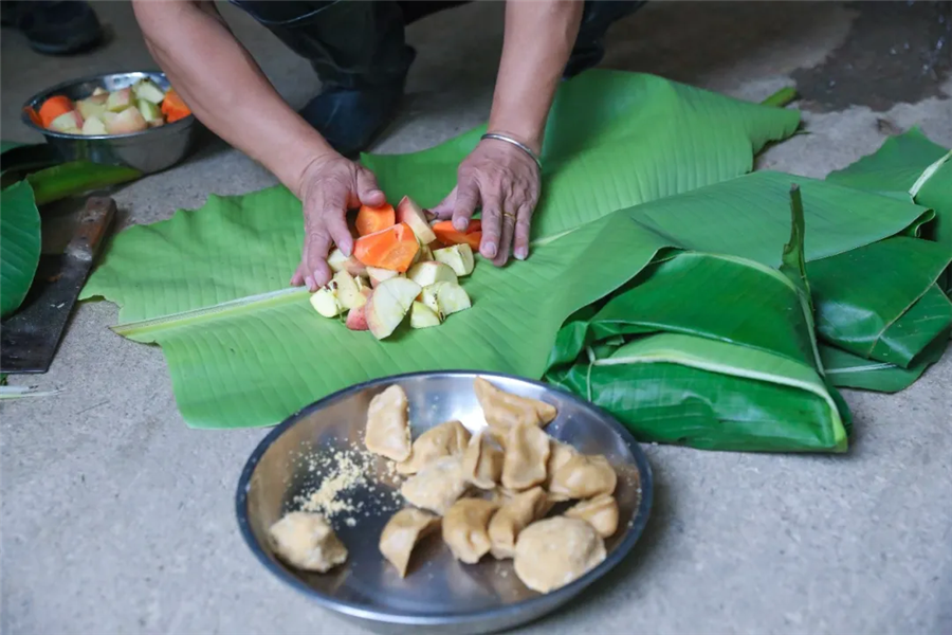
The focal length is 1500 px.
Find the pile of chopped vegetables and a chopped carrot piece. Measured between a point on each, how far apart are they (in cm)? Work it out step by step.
Pile of chopped vegetables: pixel (111, 111), depth ≈ 168.9 cm
Chopped carrot piece: pixel (388, 248), depth ≈ 133.7 cm
Difference across the image ≈ 37.2 cm
Depth difference = 168.9 - 133.7 = 35.2 cm
Straight-line distance = √(difference across the image² + depth difference²) = √(37.2² + 35.2²) = 51.2 cm
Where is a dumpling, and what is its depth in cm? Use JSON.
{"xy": [556, 552], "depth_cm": 106.1}
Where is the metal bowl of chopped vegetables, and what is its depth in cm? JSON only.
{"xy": [115, 145], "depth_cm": 162.5}
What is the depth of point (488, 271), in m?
1.405
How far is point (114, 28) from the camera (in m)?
2.277
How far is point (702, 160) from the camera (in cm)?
155.3
